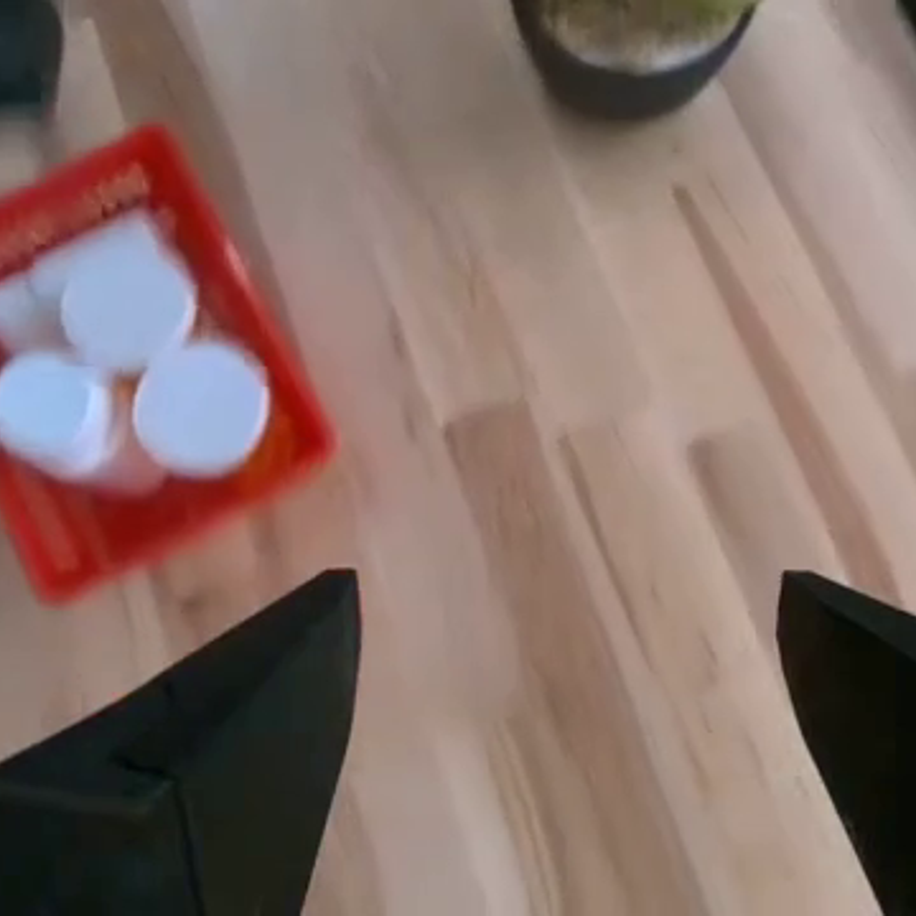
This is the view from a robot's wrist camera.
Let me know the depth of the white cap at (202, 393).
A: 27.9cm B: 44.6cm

A: 27.9cm

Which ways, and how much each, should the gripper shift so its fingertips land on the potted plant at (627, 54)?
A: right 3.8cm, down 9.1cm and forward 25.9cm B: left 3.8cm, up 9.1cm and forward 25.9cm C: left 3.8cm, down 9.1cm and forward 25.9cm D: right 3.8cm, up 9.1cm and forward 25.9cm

D: right 3.8cm, up 9.1cm and forward 25.9cm

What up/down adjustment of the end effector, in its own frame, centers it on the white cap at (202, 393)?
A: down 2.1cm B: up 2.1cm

A: down 2.1cm

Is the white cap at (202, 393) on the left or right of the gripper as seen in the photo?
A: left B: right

A: left

